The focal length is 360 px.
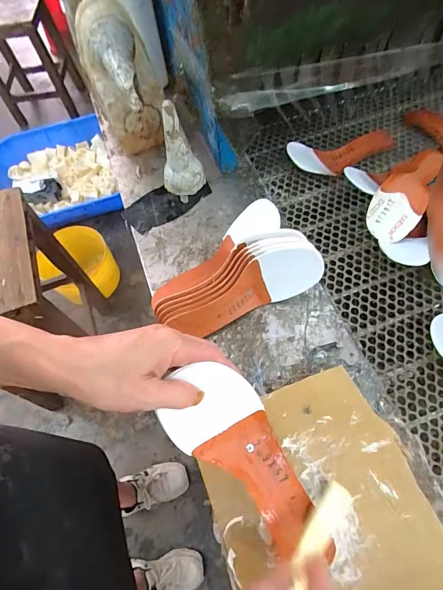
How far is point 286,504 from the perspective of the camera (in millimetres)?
311

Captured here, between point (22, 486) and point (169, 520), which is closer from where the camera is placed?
point (22, 486)

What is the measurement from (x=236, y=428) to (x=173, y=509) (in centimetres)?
90.9

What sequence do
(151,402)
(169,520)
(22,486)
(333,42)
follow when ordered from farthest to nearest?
1. (169,520)
2. (333,42)
3. (22,486)
4. (151,402)

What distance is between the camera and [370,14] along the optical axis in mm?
469

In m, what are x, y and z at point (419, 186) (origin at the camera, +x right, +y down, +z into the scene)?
(0.296, -0.163, 0.538)

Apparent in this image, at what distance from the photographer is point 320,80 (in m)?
0.521

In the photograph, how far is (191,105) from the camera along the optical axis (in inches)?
27.05

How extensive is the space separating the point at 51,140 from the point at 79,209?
51.6cm

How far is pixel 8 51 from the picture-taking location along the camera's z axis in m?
1.882

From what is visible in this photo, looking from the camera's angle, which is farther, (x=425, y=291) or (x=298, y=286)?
(x=425, y=291)

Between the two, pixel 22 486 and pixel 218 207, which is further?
pixel 218 207

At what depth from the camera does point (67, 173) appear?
159.2 centimetres

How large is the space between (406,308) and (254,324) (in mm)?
221

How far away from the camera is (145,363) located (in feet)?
0.789

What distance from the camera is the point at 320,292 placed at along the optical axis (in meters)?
0.516

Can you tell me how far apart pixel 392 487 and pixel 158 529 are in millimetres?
913

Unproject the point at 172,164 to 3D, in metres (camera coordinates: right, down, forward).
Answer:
(-0.080, -0.211, 0.579)

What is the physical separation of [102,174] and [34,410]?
1007mm

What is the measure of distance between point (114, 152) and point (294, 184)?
1.145 feet

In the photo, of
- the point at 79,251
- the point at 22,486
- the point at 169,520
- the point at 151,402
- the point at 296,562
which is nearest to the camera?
the point at 151,402

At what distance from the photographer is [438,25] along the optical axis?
1.776 ft

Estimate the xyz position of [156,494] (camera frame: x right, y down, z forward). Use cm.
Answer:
(-17.8, 55.0, 99.1)
